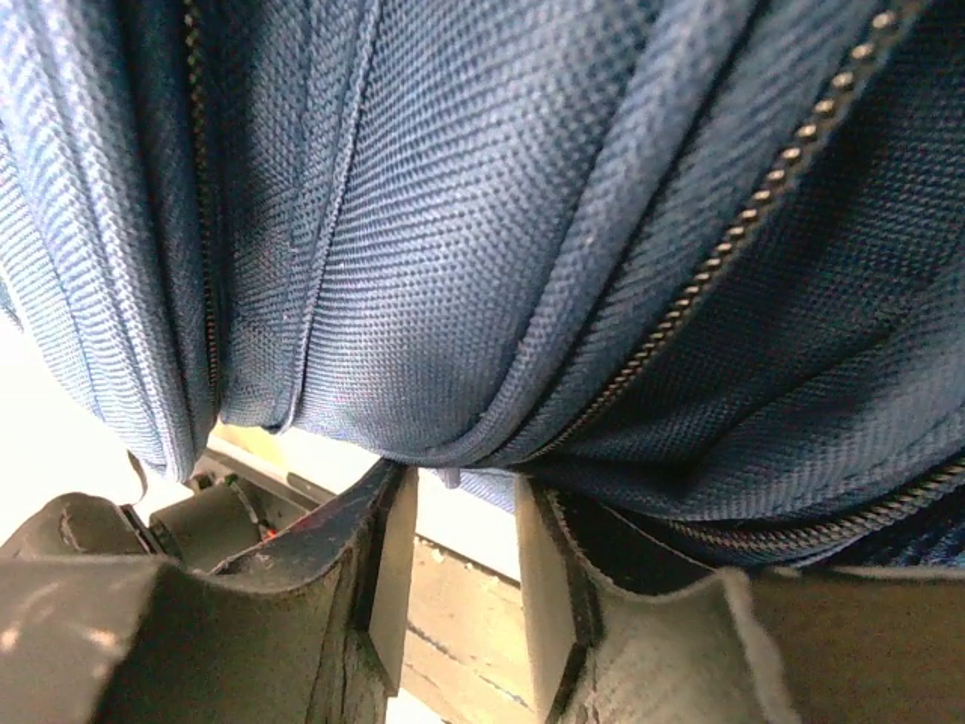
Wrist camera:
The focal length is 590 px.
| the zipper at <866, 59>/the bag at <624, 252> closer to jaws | The bag. |
